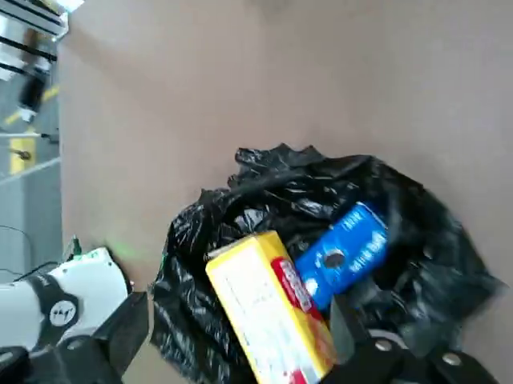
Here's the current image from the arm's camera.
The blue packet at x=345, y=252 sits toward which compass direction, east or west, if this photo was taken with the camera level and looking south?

west

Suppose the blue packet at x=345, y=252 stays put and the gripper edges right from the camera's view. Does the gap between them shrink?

yes

